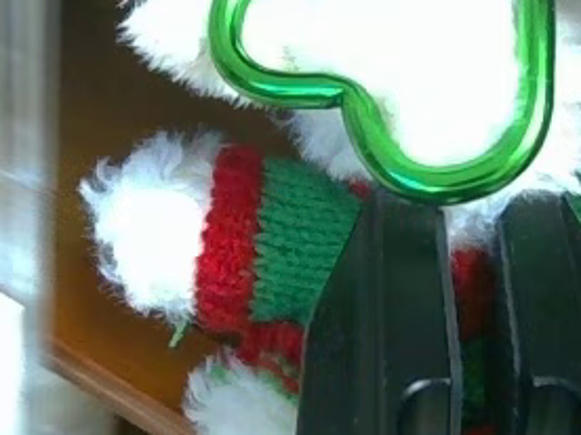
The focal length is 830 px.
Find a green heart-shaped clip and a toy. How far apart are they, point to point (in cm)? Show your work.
Green heart-shaped clip: pixel (430, 183), depth ~ 9.3 cm
Toy: pixel (219, 238), depth ~ 10.0 cm
Offset in the image plane ~ 2.6 cm
Depth offset = 10.0 - 9.3 = 0.7 cm
Total distance = sqrt(offset in the image plane**2 + depth offset**2) = sqrt(2.6**2 + 0.7**2) = 2.7 cm
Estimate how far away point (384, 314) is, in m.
0.081
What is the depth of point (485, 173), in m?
0.093
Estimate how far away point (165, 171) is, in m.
0.104
